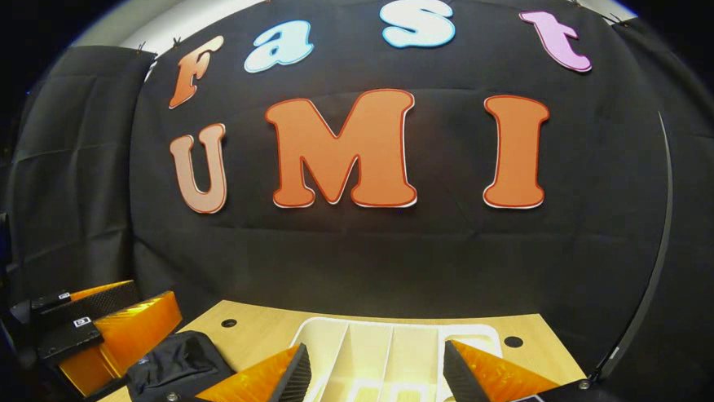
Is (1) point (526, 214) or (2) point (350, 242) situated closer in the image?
(1) point (526, 214)

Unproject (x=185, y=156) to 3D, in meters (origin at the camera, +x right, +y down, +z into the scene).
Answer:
(-0.521, -0.177, 0.674)

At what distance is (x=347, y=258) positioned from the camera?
1.976 feet

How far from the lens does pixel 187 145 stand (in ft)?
2.175

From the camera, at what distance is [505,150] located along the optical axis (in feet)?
1.463

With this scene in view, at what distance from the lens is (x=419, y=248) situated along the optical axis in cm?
54.6

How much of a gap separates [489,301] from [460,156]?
15.53 inches

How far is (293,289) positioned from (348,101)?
0.563 m

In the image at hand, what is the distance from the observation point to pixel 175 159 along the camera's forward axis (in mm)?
684

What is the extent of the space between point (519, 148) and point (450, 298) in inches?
16.49

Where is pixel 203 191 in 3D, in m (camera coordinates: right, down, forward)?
(-0.449, -0.051, 0.681)

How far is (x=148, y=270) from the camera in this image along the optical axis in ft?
2.168

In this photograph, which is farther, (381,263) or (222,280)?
(222,280)

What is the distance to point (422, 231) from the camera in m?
0.533

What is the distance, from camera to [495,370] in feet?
0.277

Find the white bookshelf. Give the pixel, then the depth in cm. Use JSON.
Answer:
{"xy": [372, 382], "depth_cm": 37.6}

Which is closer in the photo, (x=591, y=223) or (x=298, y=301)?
(x=591, y=223)

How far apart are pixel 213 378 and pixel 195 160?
64.6 cm
